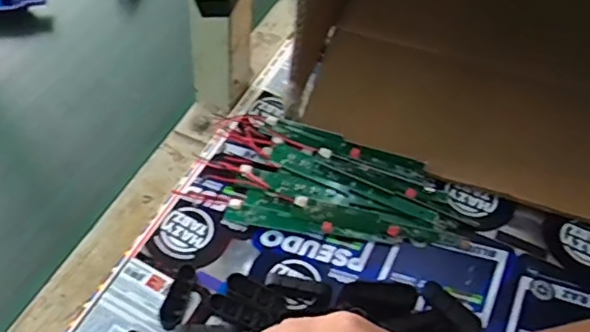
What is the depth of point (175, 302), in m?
0.41
